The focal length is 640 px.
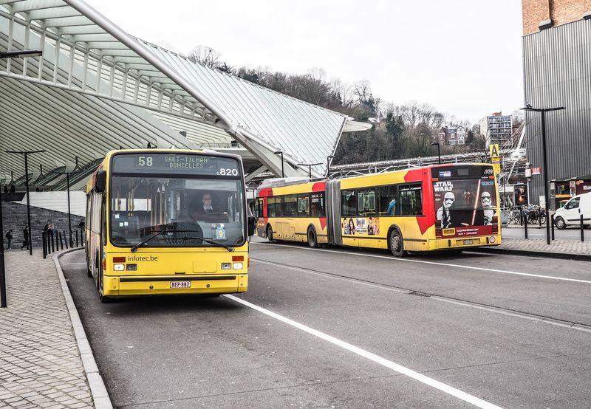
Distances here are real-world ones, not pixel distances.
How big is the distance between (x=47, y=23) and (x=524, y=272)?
28106 mm

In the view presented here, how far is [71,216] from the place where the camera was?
56.4m

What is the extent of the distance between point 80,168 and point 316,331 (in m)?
59.0

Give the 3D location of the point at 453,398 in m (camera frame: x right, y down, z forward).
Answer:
(1.30, 1.59, 5.20)

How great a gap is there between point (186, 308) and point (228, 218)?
1757 millimetres

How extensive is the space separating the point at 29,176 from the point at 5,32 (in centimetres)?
3570

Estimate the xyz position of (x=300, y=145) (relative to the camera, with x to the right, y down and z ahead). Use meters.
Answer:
(0.49, -5.98, 64.69)

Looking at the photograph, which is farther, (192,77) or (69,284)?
(192,77)

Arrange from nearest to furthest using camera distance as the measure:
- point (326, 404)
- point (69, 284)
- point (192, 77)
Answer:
point (326, 404), point (69, 284), point (192, 77)

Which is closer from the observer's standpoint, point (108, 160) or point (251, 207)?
point (108, 160)

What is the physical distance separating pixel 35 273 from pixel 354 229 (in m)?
11.0

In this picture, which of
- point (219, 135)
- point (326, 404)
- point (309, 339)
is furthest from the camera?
point (219, 135)

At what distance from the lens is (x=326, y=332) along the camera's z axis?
322 inches

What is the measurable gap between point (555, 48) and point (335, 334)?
52.3 m

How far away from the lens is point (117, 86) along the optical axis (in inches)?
1891

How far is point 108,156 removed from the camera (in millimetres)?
10344

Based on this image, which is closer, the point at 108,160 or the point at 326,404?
the point at 326,404

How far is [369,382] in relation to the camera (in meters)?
5.76

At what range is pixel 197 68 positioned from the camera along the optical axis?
62250 millimetres

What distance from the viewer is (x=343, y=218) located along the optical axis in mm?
24109

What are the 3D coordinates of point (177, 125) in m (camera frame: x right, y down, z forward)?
(-11.77, -7.93, 63.47)

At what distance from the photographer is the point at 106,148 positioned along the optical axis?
61.7 m

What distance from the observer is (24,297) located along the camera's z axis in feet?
39.8
